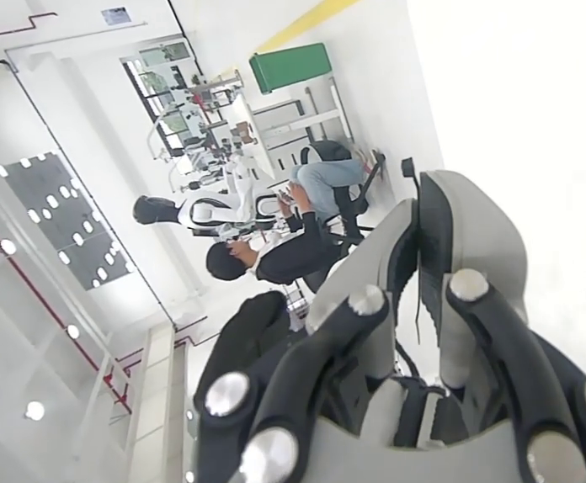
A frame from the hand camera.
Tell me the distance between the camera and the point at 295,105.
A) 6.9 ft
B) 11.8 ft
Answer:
B
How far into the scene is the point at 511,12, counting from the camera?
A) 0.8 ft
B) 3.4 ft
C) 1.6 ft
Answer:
A
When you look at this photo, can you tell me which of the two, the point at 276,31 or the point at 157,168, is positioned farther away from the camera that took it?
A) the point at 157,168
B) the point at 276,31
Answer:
A
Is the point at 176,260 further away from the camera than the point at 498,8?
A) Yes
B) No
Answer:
A
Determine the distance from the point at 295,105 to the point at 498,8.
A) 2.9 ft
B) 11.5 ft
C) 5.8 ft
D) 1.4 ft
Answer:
B
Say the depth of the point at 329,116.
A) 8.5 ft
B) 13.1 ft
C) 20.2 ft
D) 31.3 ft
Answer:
A
